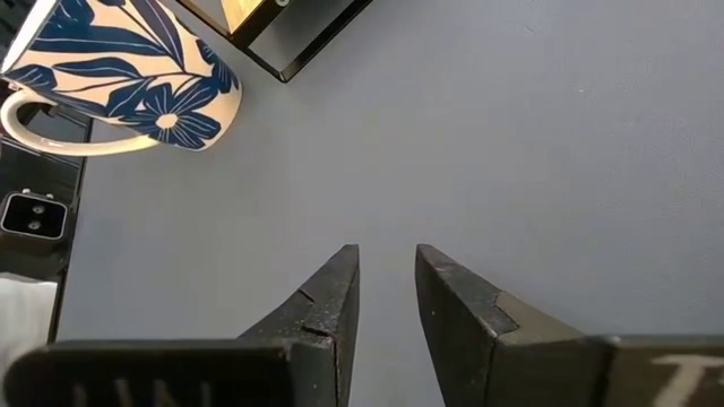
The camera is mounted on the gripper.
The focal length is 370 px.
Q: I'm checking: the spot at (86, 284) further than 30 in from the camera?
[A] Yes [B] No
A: B
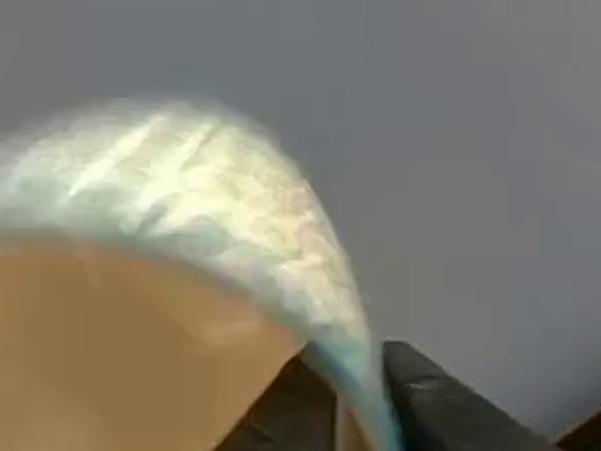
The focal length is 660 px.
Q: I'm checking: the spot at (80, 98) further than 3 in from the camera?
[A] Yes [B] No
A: A
